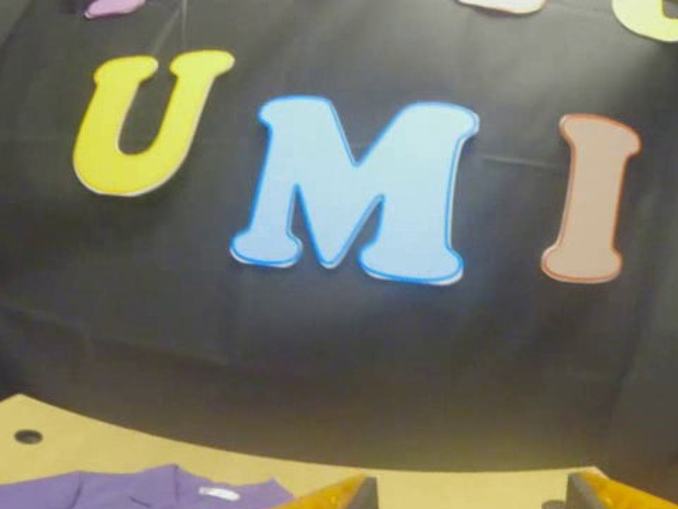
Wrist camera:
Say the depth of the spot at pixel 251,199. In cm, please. The depth is 68.8 centimeters.
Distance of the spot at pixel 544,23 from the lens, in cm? Its depth is about 66.4 centimeters.
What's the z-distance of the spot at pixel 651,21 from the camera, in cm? Looks like 65.2 centimeters.
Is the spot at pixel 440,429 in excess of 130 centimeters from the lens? No.
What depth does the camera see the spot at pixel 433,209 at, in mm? 630 millimeters or so.
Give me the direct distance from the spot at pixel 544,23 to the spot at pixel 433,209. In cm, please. Straight line: 46.5 centimeters.
